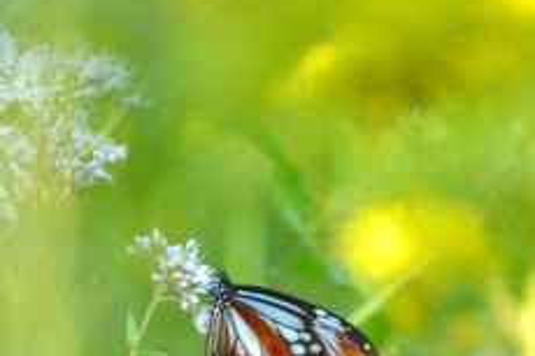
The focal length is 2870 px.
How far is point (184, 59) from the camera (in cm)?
86.7
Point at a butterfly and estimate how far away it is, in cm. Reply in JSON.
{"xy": [277, 340], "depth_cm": 96.7}
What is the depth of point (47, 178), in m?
0.851
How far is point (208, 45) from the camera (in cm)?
85.2
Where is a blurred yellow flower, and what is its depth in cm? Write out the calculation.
Position in the image: (415, 240)
Edges: (340, 245), (484, 236)
Span in the image = sqrt((484 - 340)^2 + (245 - 236)^2) = 144 px
Actual span: about 6.3 cm
Depth = focal length * actual span / span in the image = 2870 * 6.3 / 144 = 125.6 cm
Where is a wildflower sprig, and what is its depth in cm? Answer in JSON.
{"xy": [31, 117], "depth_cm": 87.5}
